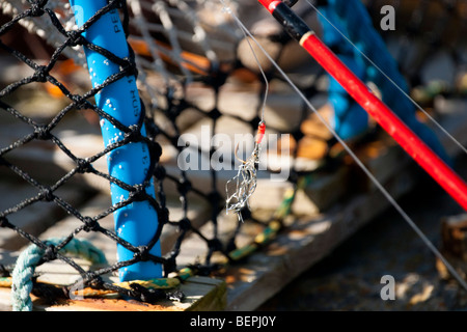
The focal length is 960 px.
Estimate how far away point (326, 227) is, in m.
0.795
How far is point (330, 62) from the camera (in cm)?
58.1
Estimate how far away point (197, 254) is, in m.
0.768
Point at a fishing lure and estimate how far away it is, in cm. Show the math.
Location: (245, 177)
Edge pixels: (235, 212), (263, 120)
Apparent size = √((263 - 235)² + (212 - 120)²) = 96 px
Physical size ≈ 6.0 cm
Depth = focal length × physical size / apparent size = 960 × 6.0 / 96 = 60.0 cm
